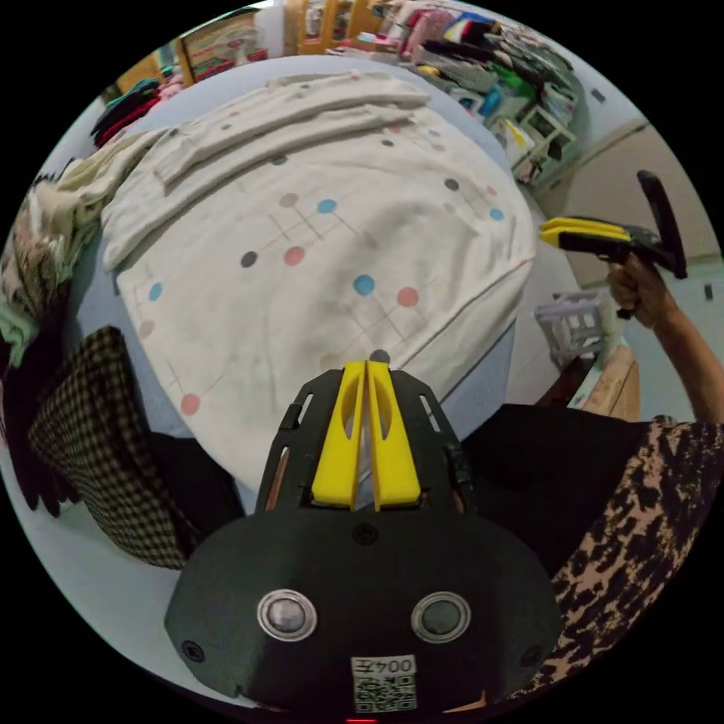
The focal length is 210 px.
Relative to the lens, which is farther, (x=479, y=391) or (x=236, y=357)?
(x=479, y=391)

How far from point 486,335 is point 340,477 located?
208mm

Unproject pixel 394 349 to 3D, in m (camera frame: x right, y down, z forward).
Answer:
(0.028, -0.019, 0.196)

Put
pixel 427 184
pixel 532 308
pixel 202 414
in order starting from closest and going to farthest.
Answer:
pixel 202 414, pixel 427 184, pixel 532 308

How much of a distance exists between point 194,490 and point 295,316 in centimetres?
22.1

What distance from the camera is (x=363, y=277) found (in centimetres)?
19.1

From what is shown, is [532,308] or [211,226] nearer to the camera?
[211,226]

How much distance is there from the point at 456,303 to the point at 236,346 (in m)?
0.219

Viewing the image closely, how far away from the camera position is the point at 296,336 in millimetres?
186

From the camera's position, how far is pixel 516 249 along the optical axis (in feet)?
0.679

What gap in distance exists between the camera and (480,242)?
0.666ft

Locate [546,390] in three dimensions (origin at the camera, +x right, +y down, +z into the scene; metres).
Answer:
(1.422, 0.160, 1.297)

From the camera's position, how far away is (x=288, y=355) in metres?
0.186

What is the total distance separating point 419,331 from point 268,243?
175mm

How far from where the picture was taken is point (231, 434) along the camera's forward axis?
0.173 m

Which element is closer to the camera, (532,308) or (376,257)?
(376,257)

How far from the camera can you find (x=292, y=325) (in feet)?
0.607

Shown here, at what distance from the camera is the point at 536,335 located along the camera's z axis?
1.235m

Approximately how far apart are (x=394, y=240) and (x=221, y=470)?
0.293 m

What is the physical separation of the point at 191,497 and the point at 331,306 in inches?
10.25

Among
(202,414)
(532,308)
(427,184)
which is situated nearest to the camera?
(202,414)

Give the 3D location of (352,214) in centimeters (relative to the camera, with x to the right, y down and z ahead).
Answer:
(-1.2, -16.0, 18.7)

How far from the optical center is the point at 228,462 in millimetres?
170
